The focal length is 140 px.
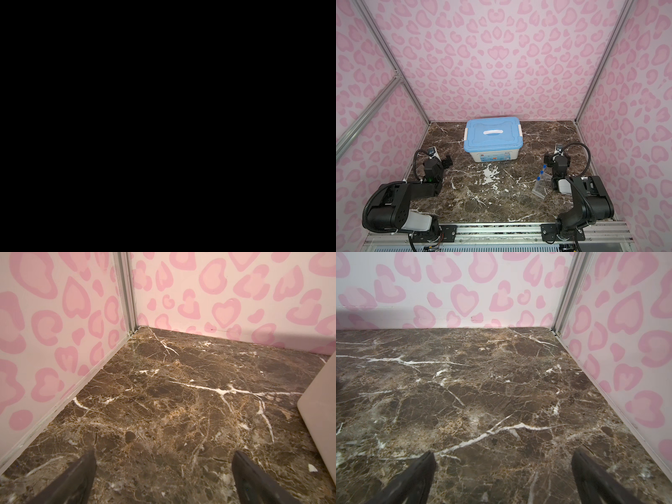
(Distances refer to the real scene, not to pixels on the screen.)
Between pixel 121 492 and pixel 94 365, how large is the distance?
309 millimetres

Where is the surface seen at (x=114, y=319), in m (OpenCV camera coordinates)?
(-0.163, -0.166, 0.425)

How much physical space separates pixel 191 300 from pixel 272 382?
0.284 meters

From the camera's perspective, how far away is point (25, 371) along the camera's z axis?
23.2 cm

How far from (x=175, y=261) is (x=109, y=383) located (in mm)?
332

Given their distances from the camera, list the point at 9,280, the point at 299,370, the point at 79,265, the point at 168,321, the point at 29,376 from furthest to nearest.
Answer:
1. the point at 168,321
2. the point at 299,370
3. the point at 79,265
4. the point at 29,376
5. the point at 9,280

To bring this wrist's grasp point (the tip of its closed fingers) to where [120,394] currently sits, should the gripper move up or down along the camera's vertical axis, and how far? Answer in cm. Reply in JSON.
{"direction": "up", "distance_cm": 2.2}

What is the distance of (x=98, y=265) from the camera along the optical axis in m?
0.329

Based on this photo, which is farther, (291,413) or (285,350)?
(285,350)

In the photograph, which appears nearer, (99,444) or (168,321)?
(99,444)

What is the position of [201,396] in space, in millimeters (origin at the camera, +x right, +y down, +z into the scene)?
(60, 32, 260)

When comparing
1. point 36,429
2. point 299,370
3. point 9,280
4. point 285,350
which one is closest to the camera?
point 9,280

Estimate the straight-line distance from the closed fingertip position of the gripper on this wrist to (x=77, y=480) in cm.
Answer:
4.9

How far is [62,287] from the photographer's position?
0.263 meters

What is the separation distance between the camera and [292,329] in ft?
1.252

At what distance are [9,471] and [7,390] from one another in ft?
0.376

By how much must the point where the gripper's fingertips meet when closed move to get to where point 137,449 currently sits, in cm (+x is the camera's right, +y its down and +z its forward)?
(-3.7, 4.1, 9.8)

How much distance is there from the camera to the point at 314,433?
0.200m

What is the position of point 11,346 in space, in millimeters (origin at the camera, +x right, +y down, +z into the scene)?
(-242, -46, 208)

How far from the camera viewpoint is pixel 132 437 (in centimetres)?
20.5

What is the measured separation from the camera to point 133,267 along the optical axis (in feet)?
1.307

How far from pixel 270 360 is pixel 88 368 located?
44.9 cm

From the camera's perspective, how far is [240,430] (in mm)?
216

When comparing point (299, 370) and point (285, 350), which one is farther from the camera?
point (285, 350)

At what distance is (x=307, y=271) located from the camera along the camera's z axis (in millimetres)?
313

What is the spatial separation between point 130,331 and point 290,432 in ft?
1.566

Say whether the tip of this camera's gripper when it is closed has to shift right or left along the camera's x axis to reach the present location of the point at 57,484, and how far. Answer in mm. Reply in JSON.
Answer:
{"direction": "left", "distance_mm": 47}
